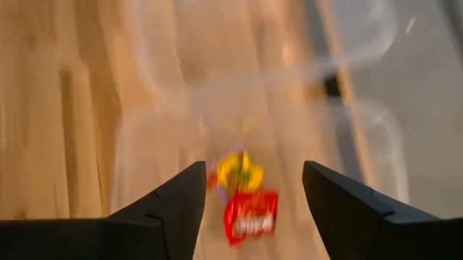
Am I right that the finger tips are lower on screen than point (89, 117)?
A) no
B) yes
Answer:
B
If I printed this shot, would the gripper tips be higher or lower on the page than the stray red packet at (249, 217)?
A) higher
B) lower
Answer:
A
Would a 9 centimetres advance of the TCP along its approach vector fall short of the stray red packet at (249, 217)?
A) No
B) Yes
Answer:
B
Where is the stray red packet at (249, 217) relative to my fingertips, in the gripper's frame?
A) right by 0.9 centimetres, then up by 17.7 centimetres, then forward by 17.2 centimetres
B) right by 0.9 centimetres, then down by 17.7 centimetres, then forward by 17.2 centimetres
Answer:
B
